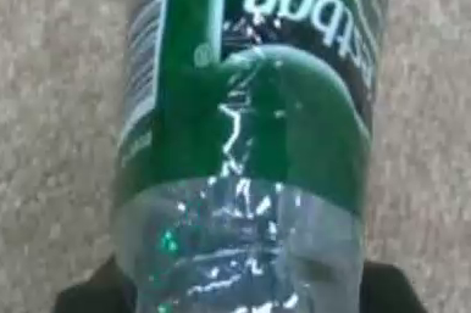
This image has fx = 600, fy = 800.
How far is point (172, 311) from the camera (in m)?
0.096
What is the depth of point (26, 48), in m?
0.163
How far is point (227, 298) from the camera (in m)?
0.093
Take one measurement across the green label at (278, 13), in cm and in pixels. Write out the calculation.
Actual size ≈ 4.7 cm
Edge pixels: (130, 5), (382, 20)
Size in pixels = sqrt((382 - 130)^2 + (20 - 5)^2) = 252 px
